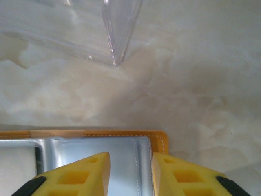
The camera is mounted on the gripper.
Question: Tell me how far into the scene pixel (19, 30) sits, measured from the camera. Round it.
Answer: 12 cm

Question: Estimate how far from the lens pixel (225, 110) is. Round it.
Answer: 10 cm

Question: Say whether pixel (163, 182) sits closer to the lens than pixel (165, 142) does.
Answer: Yes

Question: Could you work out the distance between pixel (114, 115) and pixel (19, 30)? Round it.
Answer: 10 cm

